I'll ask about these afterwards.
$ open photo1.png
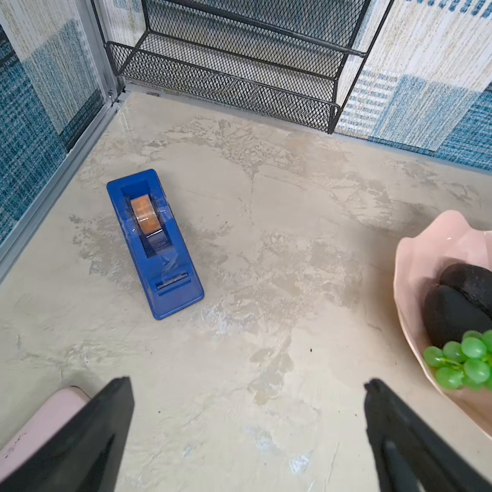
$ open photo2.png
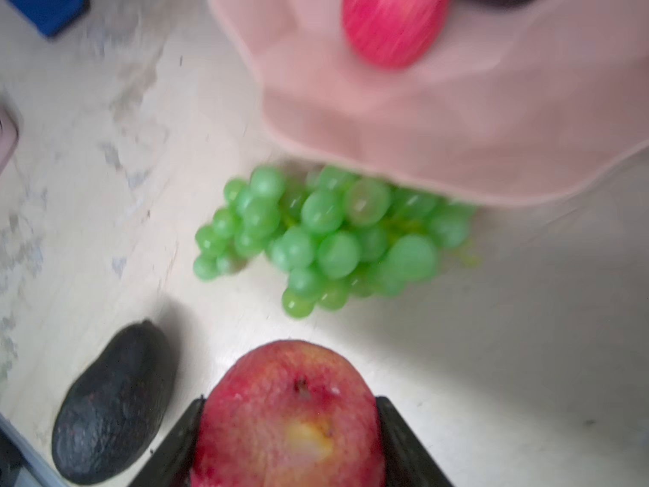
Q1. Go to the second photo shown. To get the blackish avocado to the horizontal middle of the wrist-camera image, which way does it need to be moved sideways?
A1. right

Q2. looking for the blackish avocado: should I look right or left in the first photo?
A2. right

